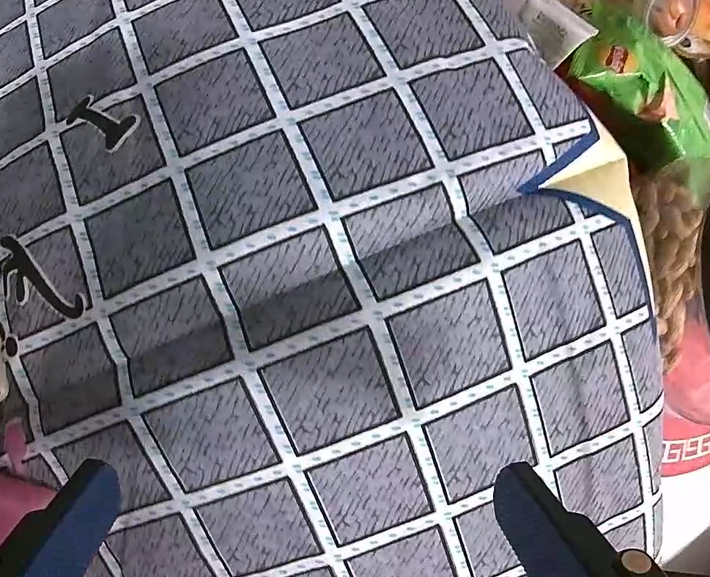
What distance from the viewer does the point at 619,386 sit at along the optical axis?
144 millimetres

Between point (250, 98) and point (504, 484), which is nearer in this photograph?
point (504, 484)

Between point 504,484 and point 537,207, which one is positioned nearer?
point 504,484

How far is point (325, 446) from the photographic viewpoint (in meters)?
0.134

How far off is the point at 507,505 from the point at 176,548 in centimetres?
11.1

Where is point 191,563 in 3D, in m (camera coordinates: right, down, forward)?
(-0.055, 0.095, 0.129)

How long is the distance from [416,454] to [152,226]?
0.113m

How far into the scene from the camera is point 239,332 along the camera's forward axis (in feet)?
0.439

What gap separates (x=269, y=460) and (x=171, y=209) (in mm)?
86

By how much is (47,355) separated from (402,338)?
120mm

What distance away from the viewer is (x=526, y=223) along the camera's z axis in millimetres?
142

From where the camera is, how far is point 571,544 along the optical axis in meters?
0.067

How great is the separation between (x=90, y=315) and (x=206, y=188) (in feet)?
0.188

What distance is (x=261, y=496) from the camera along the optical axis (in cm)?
13.2

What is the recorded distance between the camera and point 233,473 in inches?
5.17

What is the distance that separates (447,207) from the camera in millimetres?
141

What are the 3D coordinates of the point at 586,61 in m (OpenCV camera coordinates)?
(0.156, -0.153, 0.245)

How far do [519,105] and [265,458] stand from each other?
147 millimetres

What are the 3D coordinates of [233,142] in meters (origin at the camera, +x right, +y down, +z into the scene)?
(-0.038, -0.048, 0.138)

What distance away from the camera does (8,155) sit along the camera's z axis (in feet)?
0.429
